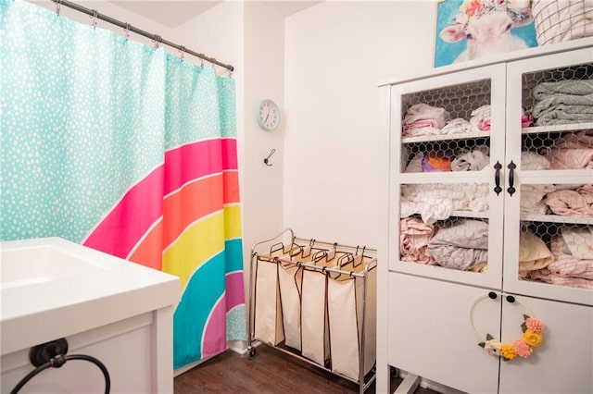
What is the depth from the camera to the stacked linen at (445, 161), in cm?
136.8
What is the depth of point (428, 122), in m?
1.42
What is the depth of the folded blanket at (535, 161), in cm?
115.3
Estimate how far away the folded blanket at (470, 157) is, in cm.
129.9
